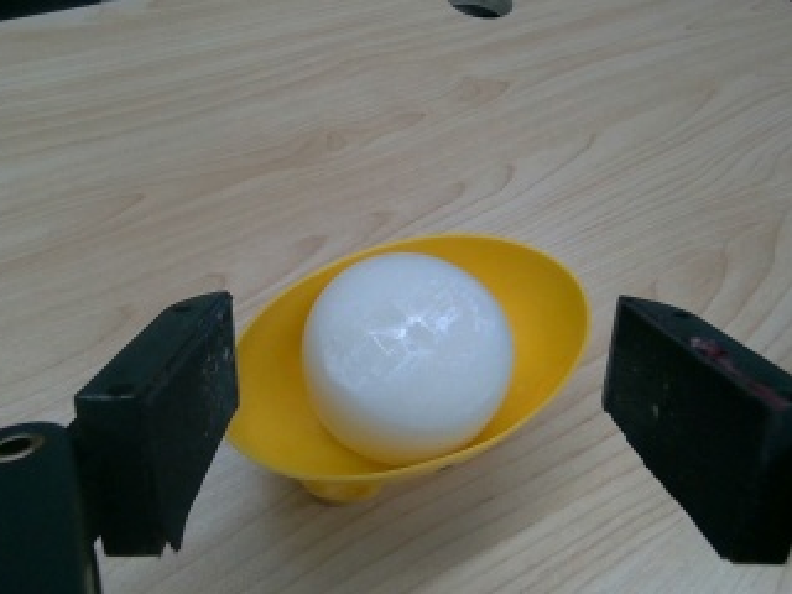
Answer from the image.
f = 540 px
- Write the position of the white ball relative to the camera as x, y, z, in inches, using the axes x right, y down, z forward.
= (0.4, 0.4, 6.2)
